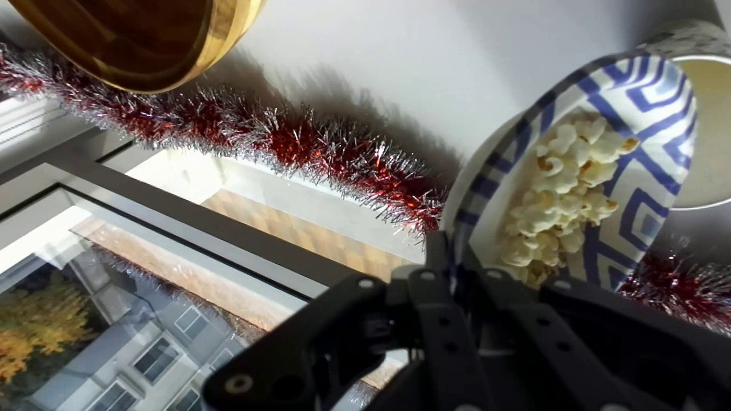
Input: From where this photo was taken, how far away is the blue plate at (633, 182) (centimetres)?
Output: Approximately 18.7 cm
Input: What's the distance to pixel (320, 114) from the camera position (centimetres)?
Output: Approximately 47.5 cm
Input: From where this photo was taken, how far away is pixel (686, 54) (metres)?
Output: Approximately 0.204 m
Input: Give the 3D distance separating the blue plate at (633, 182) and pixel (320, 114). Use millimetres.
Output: Approximately 349 mm
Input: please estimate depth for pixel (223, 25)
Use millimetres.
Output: Approximately 285 mm
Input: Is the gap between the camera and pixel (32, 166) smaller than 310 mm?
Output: No
